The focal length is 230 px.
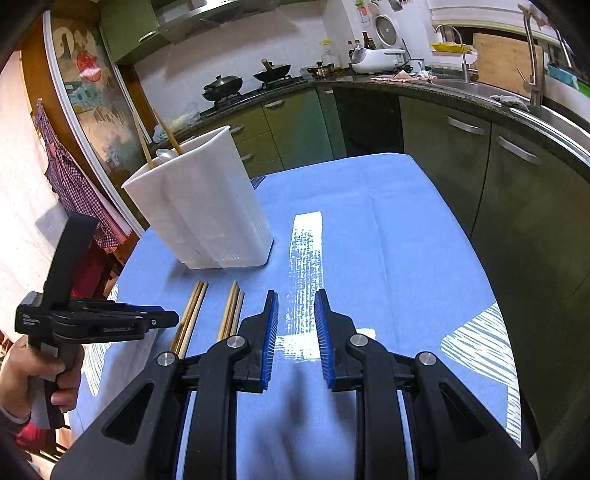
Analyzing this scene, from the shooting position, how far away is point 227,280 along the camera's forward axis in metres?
0.275

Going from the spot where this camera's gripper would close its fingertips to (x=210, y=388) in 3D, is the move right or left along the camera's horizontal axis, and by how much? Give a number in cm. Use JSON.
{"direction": "left", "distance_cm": 2.6}

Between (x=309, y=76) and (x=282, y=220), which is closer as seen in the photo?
(x=282, y=220)

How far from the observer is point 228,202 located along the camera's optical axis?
0.686ft

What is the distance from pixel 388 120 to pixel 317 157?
3.082 feet

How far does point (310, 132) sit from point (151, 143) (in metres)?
1.254

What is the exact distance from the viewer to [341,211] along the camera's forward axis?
306mm

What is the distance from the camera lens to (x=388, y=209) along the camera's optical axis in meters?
0.279

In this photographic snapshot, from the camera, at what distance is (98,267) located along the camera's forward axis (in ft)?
3.431

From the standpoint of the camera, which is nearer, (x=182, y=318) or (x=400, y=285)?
(x=400, y=285)

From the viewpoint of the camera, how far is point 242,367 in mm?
68

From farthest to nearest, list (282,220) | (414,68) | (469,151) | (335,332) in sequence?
(414,68) > (469,151) > (282,220) > (335,332)

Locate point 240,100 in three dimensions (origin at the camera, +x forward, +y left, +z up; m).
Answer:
(1.377, 0.374, 1.035)

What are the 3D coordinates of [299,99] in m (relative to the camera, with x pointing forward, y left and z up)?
(1.349, -0.050, 0.995)

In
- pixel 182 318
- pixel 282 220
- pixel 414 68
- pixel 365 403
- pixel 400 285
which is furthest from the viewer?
pixel 414 68

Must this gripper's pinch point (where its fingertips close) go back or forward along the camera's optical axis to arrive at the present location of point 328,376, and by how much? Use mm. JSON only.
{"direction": "back", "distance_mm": 59}

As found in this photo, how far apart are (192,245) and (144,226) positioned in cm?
111.8

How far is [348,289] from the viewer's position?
0.713 feet

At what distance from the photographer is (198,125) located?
1290mm

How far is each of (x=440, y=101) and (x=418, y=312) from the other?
2.098 feet

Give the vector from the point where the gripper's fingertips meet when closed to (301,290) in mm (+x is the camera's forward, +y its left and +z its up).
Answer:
(104, -8, -11)

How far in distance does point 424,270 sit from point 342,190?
18.7 cm

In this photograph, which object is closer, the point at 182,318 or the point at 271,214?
the point at 182,318

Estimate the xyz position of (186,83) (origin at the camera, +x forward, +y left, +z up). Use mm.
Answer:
(1450, 925, 1394)

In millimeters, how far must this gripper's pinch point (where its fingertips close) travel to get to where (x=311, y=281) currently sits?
111

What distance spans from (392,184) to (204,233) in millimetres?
274

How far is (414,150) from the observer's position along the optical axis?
722 mm
